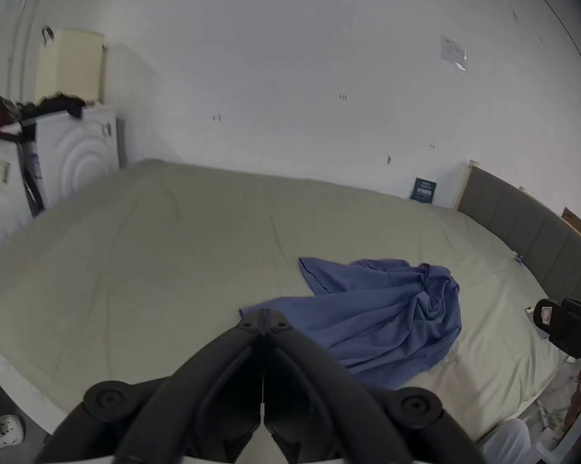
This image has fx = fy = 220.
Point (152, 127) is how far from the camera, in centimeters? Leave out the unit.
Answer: 101.5
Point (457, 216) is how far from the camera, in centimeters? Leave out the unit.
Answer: 105.1
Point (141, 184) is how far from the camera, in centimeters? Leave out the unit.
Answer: 72.6
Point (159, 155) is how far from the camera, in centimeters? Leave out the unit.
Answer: 109.9
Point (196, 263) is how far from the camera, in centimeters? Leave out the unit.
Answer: 44.2
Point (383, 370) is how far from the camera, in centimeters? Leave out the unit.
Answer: 29.9
